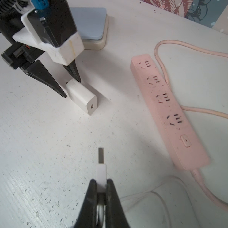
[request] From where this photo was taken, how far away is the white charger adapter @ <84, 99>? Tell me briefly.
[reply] Maybe 22.9cm.
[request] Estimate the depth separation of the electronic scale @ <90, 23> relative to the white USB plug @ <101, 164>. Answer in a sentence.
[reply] My estimate is 23.6cm.
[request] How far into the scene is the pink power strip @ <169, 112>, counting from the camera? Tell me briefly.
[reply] Around 23.8cm.
